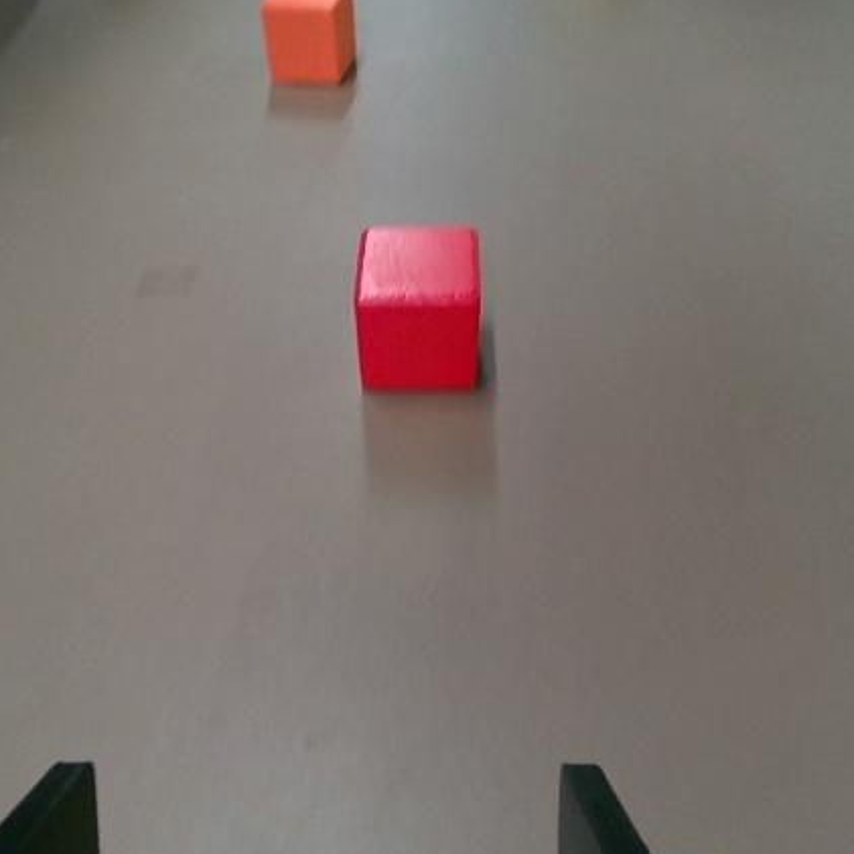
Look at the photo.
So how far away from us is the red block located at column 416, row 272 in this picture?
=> The red block located at column 416, row 272 sits about 305 mm away.
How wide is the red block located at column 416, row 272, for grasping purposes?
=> Approximately 47 mm.
